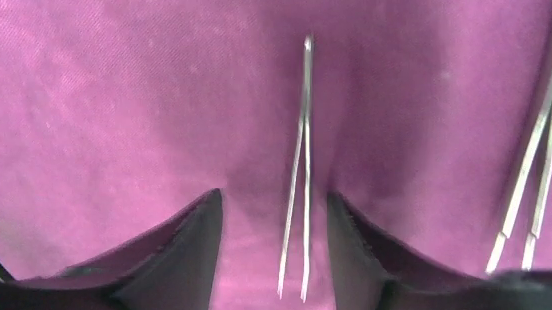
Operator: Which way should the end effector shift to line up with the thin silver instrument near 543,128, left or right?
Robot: Right
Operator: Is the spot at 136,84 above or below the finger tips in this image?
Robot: Above
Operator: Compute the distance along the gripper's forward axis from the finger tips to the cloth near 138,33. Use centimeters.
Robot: 2.5 centimeters
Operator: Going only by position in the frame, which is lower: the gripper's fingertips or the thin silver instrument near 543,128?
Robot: The gripper's fingertips
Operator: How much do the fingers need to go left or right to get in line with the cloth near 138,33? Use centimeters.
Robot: 4.3 centimeters to the left
